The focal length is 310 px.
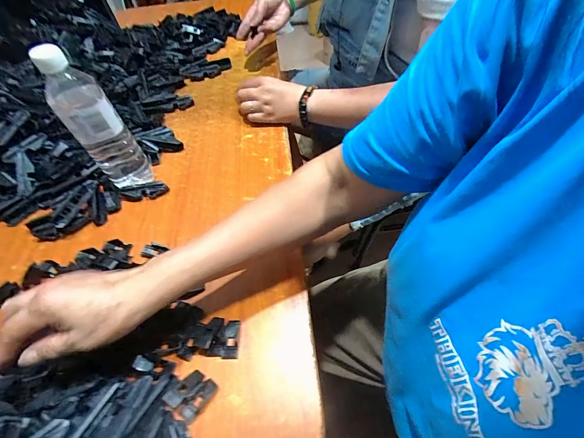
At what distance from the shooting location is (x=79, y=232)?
0.496 m

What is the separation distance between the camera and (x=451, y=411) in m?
0.222

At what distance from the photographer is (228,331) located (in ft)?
1.202

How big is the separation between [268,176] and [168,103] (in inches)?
12.06

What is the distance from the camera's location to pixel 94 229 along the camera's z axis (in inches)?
19.50

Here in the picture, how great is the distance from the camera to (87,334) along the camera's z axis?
10.77 inches

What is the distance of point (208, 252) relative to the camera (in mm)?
307

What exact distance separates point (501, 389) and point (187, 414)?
288mm

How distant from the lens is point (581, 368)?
5.74 inches

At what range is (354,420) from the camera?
2.461 feet

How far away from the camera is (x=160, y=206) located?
0.506 meters

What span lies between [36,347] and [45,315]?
0.046 metres

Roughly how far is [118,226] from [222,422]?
0.329 m

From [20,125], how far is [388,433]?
3.225 feet

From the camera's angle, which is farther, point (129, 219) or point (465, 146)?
point (129, 219)

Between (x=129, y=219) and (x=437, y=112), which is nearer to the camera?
(x=437, y=112)

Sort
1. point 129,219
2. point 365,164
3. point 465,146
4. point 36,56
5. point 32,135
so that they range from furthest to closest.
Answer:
point 32,135 → point 129,219 → point 36,56 → point 365,164 → point 465,146

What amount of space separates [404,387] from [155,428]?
0.245 meters

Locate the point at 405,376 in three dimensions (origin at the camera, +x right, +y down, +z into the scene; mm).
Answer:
(110, 152, 288)

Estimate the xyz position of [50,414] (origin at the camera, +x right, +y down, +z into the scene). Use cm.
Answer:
(-22.6, 18.4, 30.1)

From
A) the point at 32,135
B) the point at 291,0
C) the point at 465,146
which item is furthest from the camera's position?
the point at 291,0

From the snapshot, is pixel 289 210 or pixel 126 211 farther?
pixel 126 211

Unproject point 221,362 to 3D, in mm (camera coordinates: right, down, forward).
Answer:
(-79, 162, 349)
